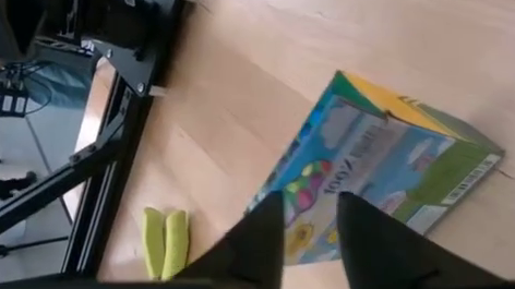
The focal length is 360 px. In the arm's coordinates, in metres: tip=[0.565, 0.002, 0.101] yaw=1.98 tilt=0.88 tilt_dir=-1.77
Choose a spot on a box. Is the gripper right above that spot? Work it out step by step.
Box: at (379, 147)
Spot straight below the gripper: (400, 201)
Error right in the picture ≈ 0.014 m (as if seen from straight overhead; perspective puts the point's pixel left of the landing spot)
Error up in the picture ≈ 0.019 m
Picture right, in the arm's axes = (cos(yaw), sin(yaw)) = (cos(1.98), sin(1.98)) = (-0.398, 0.917)
Picture up, in the arm's axes = (-sin(yaw), cos(yaw)) = (-0.917, -0.398)
Move = error right * picture right + error up * picture up = 0.014 * (-0.398, 0.917) + 0.019 * (-0.917, -0.398) = (-0.023, 0.005) m
New position = tip + move = (0.565, 0.002) + (-0.023, 0.005) = (0.542, 0.007) m
Distance to move = sqrt((-0.023)^2 + 0.005^2) = 0.024 m
Lined up (within 0.02 m)? 0.024 >= 0.02, so no
